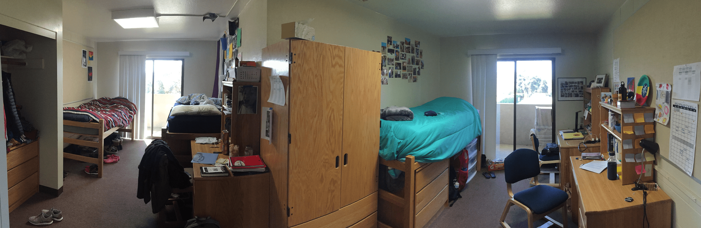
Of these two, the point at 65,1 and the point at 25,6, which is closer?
the point at 25,6

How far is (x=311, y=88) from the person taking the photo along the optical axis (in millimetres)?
2422

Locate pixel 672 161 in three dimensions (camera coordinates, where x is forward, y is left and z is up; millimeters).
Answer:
(2113, -2054, -302)

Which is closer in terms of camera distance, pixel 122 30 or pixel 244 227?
pixel 244 227

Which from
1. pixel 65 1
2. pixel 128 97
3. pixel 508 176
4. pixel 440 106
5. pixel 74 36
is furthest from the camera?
pixel 128 97

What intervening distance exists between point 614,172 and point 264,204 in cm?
277

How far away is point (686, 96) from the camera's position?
192 centimetres

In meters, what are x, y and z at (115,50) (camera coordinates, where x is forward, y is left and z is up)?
(7.38, 5.24, 1.42)

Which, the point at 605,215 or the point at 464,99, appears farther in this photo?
the point at 464,99

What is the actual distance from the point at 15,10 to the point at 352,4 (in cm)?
313

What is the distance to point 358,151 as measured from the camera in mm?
2795

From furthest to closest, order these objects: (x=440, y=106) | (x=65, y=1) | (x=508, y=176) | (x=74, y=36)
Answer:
(x=74, y=36) → (x=440, y=106) → (x=65, y=1) → (x=508, y=176)

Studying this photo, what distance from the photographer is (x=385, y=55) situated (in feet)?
14.5

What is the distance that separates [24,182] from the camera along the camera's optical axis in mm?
3574

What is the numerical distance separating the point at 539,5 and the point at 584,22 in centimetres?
140

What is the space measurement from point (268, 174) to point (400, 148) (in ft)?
3.84

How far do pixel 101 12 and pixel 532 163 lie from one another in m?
5.53

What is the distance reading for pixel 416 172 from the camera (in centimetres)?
300

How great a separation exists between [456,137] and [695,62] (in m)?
2.18

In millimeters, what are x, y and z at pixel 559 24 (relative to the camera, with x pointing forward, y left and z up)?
(4625, -2915, 1253)

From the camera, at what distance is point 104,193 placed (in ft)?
13.0

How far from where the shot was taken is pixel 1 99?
147 centimetres

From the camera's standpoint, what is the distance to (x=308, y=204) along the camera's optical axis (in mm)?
2514
